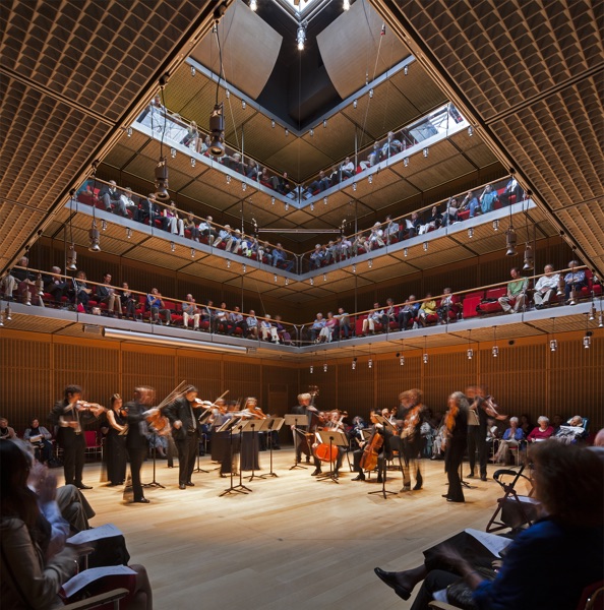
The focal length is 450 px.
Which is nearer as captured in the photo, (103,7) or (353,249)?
(103,7)

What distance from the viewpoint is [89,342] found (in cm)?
1340

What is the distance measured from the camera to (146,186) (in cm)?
1616

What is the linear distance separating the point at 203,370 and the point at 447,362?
8.44 metres

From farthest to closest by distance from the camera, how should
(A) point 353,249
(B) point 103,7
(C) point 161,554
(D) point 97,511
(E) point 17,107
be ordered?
1. (A) point 353,249
2. (D) point 97,511
3. (C) point 161,554
4. (E) point 17,107
5. (B) point 103,7

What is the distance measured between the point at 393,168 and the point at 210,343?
8158 mm

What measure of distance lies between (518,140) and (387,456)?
21.5ft

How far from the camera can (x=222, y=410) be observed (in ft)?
31.2

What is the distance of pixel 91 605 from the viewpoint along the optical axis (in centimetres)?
197

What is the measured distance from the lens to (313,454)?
373 inches

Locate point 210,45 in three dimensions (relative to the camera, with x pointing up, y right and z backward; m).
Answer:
(7.71, -2.70, -13.31)

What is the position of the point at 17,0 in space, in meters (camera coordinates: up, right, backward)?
(1.53, -1.43, -2.26)

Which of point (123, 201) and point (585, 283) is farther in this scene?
point (123, 201)

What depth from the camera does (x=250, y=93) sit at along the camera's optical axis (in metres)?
15.2

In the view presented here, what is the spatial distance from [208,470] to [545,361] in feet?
32.5

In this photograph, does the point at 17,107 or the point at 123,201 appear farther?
the point at 123,201

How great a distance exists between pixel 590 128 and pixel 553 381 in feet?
37.6

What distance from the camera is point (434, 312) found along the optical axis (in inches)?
504

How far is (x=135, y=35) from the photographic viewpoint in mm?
2582

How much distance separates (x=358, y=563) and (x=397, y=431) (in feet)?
11.8

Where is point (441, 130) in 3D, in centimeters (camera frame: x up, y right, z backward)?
(518, 416, -1333)

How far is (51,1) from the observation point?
229 centimetres

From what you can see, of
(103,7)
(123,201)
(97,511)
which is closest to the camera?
(103,7)
